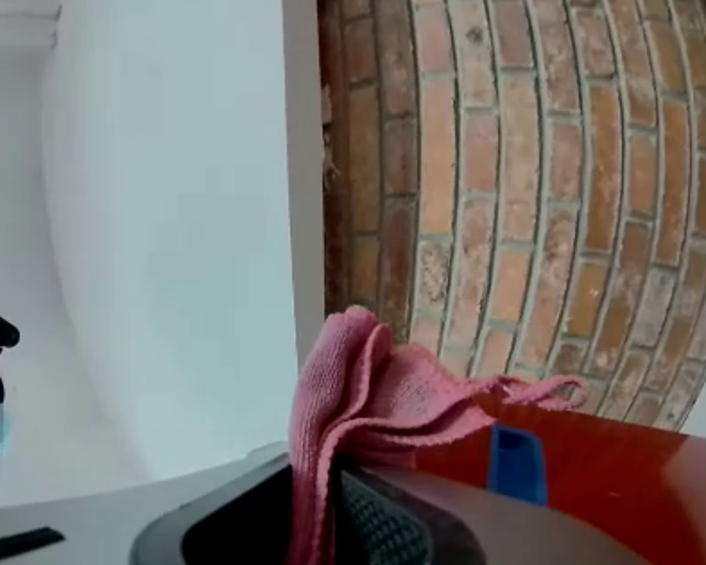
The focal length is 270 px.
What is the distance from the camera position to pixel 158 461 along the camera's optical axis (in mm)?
943

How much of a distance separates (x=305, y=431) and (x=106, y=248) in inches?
36.73

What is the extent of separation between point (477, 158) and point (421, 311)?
249 millimetres

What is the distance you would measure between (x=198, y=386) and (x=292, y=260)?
44.7 cm

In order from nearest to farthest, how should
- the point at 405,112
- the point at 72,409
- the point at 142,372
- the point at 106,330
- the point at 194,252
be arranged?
the point at 405,112 → the point at 194,252 → the point at 142,372 → the point at 106,330 → the point at 72,409

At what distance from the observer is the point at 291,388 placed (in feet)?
1.382

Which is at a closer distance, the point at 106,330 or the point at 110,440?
the point at 106,330

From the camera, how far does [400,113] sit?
39.7 centimetres

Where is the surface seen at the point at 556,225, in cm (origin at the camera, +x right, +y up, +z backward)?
(28.7, 8.7, -34.7)

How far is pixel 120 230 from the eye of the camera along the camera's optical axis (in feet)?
1.877

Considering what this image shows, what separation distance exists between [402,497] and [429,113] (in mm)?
459

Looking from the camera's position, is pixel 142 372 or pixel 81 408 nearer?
pixel 142 372

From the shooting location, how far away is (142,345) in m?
0.658

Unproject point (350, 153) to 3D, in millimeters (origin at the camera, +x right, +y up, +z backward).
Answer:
(-1, 216, -442)

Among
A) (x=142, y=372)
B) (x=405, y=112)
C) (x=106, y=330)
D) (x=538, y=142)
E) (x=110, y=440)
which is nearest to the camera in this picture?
(x=538, y=142)

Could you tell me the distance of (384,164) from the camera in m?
0.426

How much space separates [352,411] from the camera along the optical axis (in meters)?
0.099

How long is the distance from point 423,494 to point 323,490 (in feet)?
0.131

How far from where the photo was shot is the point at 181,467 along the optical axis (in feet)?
2.633

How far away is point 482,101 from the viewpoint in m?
0.350

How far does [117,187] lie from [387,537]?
85.0 cm

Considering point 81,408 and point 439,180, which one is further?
point 81,408

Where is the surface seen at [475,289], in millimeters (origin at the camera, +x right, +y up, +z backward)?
(191, -8, -413)
